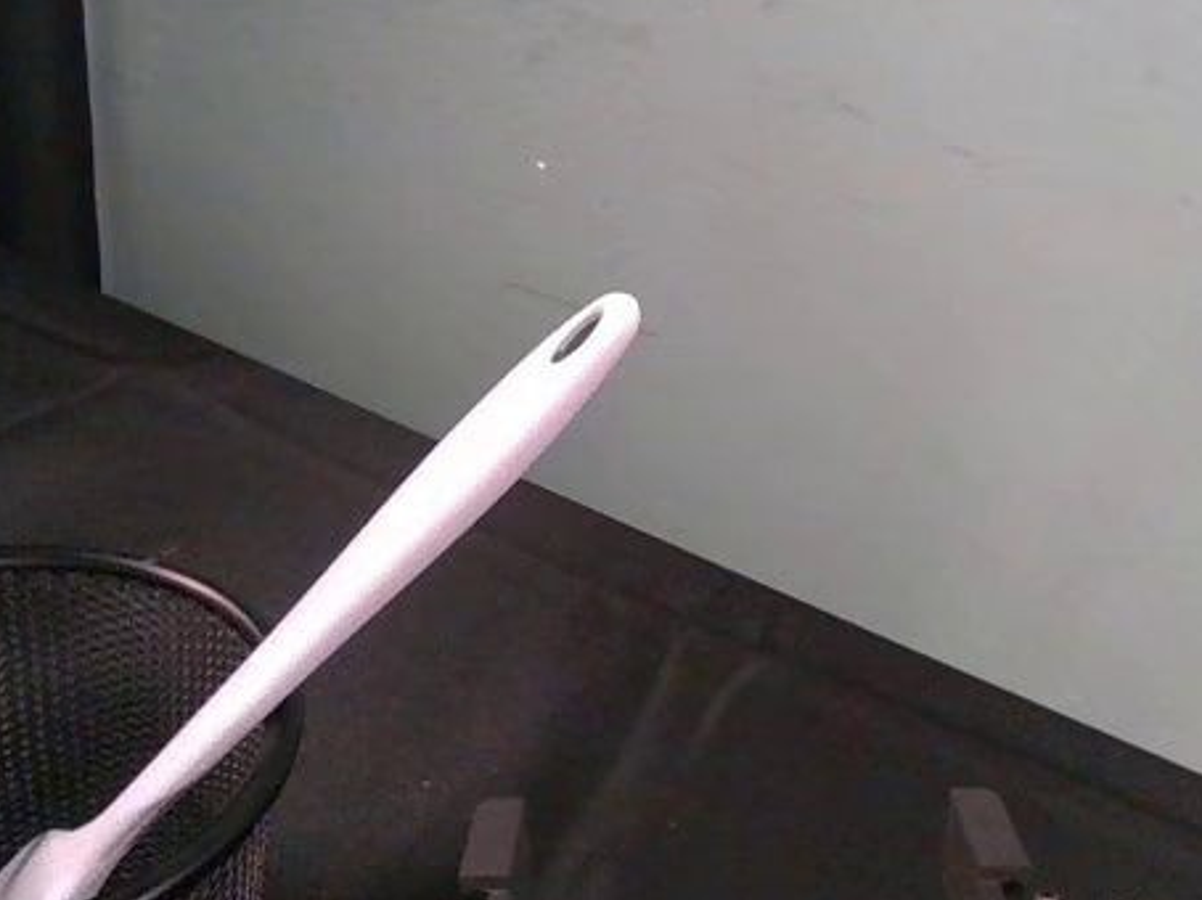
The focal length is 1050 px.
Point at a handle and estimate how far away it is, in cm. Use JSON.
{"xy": [483, 456], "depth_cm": 14.7}
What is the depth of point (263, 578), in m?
0.356
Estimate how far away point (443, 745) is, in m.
0.315
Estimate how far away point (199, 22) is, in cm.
78.9
